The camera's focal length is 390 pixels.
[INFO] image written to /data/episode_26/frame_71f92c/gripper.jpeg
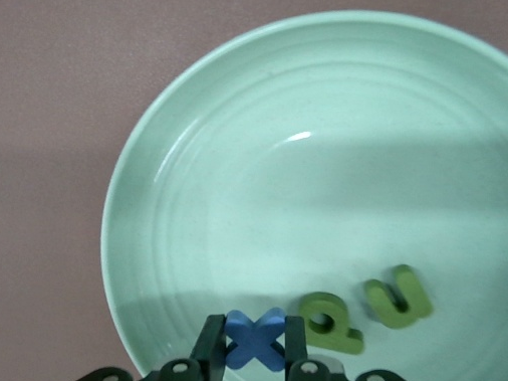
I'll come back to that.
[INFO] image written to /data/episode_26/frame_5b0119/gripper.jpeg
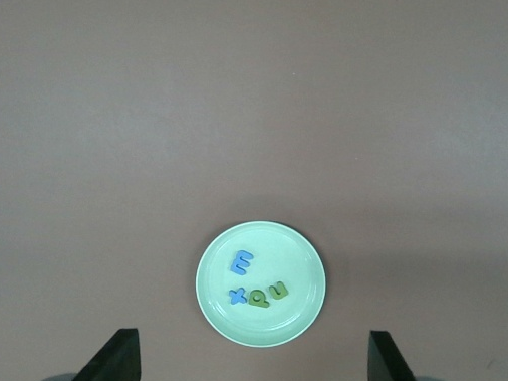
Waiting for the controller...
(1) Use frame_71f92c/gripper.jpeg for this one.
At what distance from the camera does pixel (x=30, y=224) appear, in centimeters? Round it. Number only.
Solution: 21
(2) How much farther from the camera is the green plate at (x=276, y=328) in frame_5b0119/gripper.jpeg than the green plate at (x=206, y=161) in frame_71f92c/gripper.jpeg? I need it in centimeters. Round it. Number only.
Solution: 44
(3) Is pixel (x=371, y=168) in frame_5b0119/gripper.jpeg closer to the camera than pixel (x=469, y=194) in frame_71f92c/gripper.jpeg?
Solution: No.
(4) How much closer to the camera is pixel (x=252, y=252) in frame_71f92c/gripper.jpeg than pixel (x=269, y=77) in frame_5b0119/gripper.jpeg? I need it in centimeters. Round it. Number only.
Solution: 42
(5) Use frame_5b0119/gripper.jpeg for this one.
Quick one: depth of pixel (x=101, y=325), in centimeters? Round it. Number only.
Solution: 64
